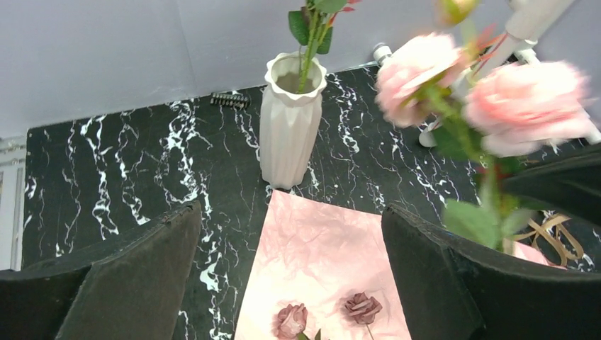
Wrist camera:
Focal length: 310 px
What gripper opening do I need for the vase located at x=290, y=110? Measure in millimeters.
The physical width of the vase located at x=290, y=110 comes out to 75 mm.
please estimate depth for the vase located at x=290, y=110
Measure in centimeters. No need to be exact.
The camera sees the vase located at x=290, y=110 at a depth of 35 cm.
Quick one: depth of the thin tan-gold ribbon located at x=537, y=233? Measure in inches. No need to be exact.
The thin tan-gold ribbon located at x=537, y=233 lies at roughly 21 in from the camera.
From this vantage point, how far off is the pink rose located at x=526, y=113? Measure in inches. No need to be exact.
Measured from the camera, the pink rose located at x=526, y=113 is 8 in away.
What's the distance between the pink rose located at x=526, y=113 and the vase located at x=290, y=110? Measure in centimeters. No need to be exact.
The estimated distance from the vase located at x=290, y=110 to the pink rose located at x=526, y=113 is 22 cm.
